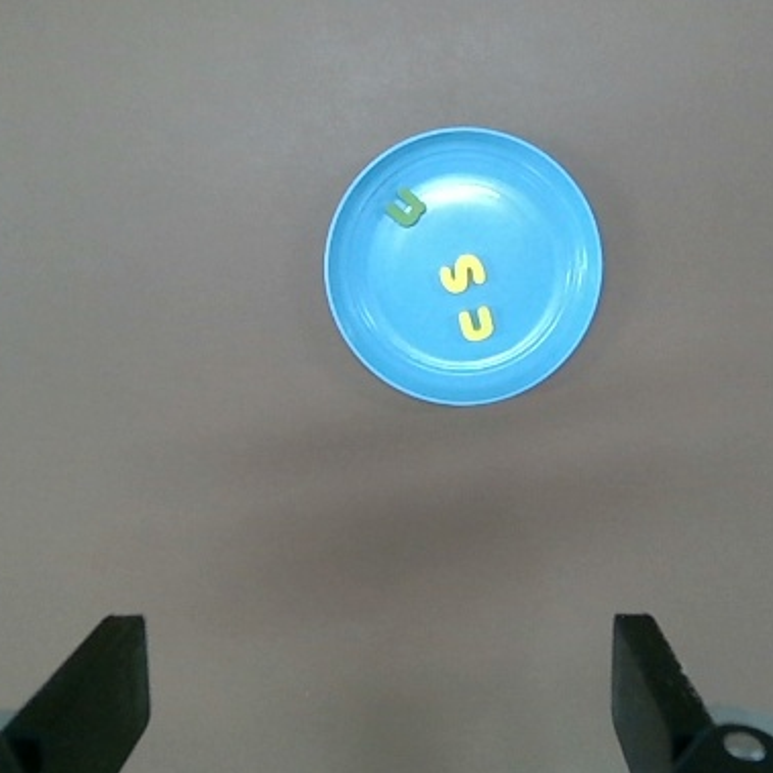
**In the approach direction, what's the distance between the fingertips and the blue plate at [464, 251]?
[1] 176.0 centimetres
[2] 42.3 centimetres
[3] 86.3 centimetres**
2

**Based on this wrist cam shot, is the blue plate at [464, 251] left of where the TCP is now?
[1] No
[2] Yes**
1

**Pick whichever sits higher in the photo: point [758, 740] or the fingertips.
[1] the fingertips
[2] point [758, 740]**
1

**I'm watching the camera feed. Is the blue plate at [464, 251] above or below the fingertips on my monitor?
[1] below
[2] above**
2

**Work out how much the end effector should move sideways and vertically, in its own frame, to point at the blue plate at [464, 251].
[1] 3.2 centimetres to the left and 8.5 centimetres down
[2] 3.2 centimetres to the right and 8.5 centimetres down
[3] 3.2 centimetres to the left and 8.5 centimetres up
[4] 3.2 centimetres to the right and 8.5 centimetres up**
4

